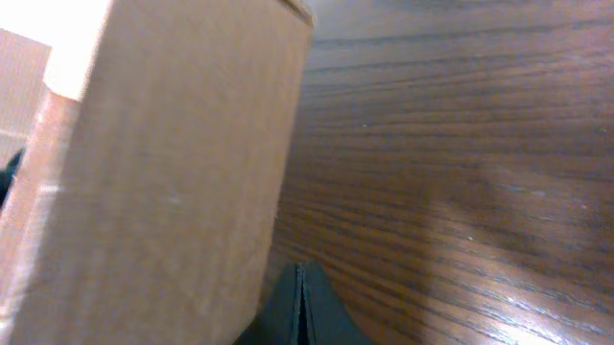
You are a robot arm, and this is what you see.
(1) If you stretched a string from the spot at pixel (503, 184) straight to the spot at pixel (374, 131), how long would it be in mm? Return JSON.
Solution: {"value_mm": 65}
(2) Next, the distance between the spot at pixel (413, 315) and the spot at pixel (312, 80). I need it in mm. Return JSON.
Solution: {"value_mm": 146}
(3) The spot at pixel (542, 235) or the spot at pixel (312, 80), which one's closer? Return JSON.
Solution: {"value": "spot at pixel (542, 235)"}
